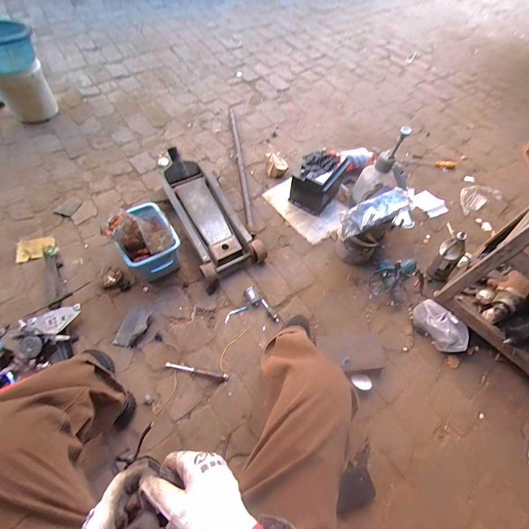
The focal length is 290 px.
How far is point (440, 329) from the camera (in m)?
0.975
